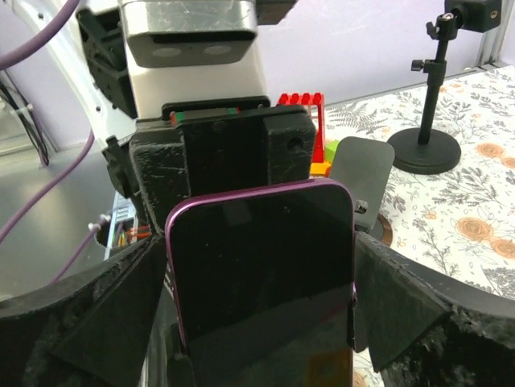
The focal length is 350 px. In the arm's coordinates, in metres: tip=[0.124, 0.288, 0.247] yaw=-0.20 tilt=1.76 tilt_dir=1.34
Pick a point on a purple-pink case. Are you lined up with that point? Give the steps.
Purple-pink case: pixel (286, 187)
Going straight down, the gripper lands at: (256, 240)
Offset right in the image ≈ 0.016 m
Offset up in the image ≈ -0.006 m, ignoring height (the point only appears above the landing spot because of the viewpoint)
Image right, in the arm's axes = (cos(yaw), sin(yaw)) = (cos(-0.20), sin(-0.20)) = (0.980, -0.199)
Image up, in the arm's axes = (-sin(yaw), cos(yaw)) = (0.199, 0.980)
Move = offset right * image right + offset up * image up = 0.016 * (0.980, -0.199) + (-0.006) * (0.199, 0.980) = (0.014, -0.009) m
Target = tip + move = (0.124, 0.288) + (0.014, -0.009) = (0.138, 0.279) m
Distance to move = sqrt(0.014^2 + (-0.009)^2) = 0.017 m
Lined up (within 0.02 m)? 0.017 < 0.02, so yes
